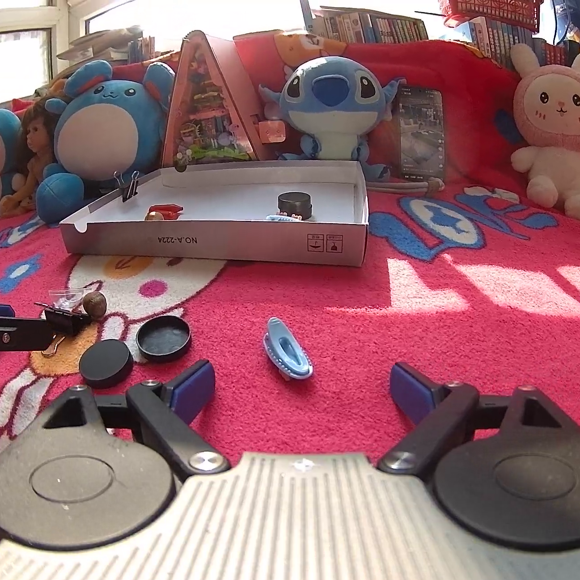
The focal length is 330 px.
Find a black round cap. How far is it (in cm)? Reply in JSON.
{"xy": [106, 362], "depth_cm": 15.8}
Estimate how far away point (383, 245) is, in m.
0.288
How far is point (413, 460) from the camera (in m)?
0.056
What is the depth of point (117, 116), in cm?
40.2
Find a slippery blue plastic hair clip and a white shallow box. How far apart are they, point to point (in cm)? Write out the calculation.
Slippery blue plastic hair clip: pixel (282, 348), depth ≈ 17.4 cm
White shallow box: pixel (228, 201), depth ≈ 39.2 cm
Gap across the image ≈ 15.8 cm
Depth gap = 39.2 − 17.4 = 21.8 cm
Distance = √(gap across the image² + depth gap²) = √(15.8² + 21.8²) = 26.9 cm
